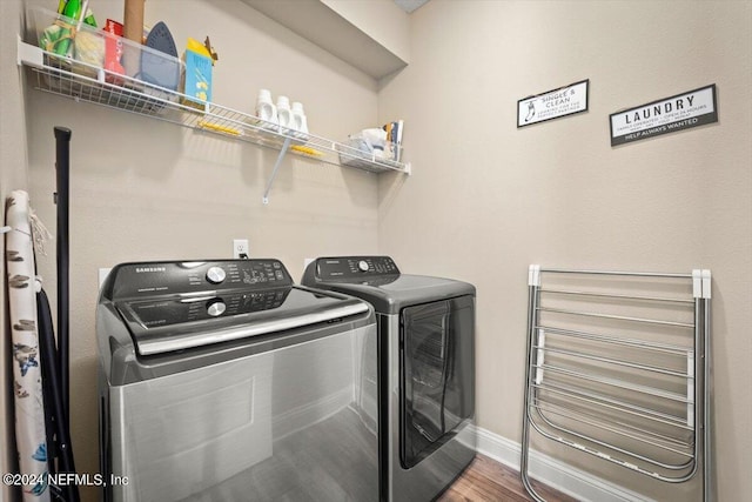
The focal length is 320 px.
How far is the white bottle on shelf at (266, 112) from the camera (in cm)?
153.5
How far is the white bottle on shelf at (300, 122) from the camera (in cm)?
165.4
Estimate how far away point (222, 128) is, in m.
1.521
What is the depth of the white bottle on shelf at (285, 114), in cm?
160.5
